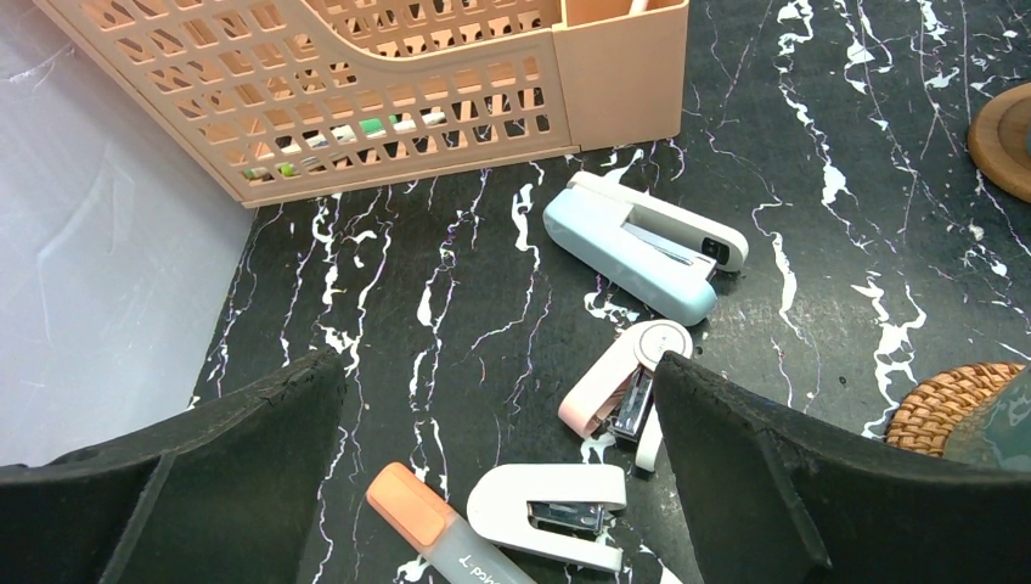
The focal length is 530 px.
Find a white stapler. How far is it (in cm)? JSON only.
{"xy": [653, 246], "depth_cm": 27.0}
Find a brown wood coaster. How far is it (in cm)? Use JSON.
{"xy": [997, 139], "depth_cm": 27.1}
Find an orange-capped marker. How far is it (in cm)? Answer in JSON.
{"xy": [431, 526], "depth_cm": 23.2}
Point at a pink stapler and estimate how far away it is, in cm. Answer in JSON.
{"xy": [610, 394], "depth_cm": 23.9}
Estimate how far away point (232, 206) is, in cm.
41.4
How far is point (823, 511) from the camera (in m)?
0.08
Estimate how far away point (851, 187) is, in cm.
28.6
